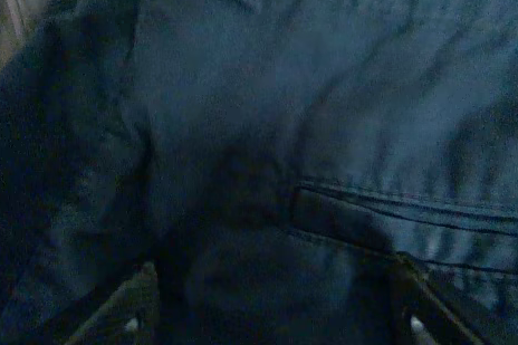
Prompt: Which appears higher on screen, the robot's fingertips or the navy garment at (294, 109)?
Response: the navy garment at (294, 109)

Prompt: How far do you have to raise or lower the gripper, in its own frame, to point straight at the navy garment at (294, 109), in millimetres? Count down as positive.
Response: -32

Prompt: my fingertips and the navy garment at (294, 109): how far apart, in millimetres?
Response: 49

